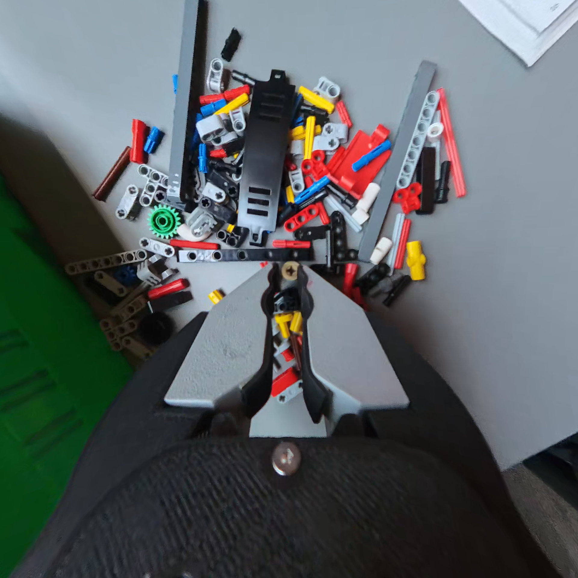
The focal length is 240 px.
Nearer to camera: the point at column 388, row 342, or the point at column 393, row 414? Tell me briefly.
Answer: the point at column 393, row 414
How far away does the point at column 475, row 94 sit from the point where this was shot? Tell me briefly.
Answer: Depth: 0.145 m.
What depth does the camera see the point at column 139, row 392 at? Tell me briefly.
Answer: Depth: 0.066 m.
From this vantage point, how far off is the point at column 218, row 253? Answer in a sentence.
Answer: It's about 0.157 m away.
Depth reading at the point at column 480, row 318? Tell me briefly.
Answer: Approximately 0.161 m.
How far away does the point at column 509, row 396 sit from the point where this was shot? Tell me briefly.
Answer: Looks like 0.166 m.
